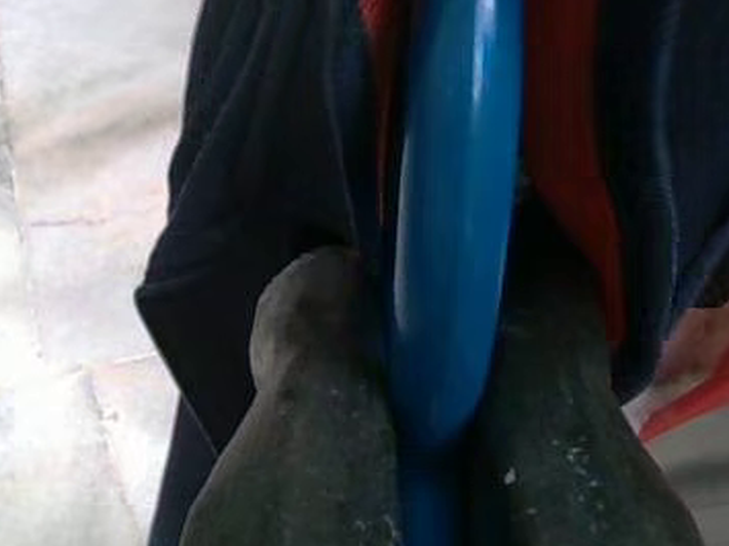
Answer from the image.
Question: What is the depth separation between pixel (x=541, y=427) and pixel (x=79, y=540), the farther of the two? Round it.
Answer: roughly 68 cm

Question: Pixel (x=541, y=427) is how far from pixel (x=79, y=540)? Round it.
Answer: roughly 77 cm

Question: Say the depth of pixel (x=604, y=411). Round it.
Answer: roughly 6 cm

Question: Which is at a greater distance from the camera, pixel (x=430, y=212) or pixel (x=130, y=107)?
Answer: pixel (x=130, y=107)

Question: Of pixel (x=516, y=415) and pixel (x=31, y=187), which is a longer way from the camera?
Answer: pixel (x=31, y=187)

